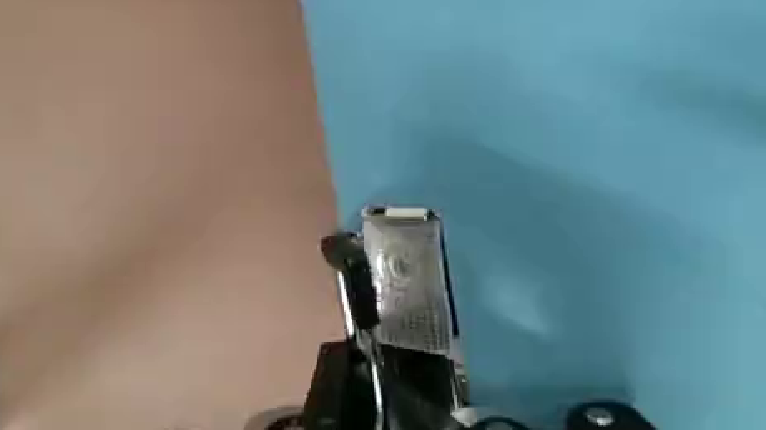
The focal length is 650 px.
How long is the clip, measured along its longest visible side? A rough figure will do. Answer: 0.03 m.
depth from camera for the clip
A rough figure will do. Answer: 0.13 m.
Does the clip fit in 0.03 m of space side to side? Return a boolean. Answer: True
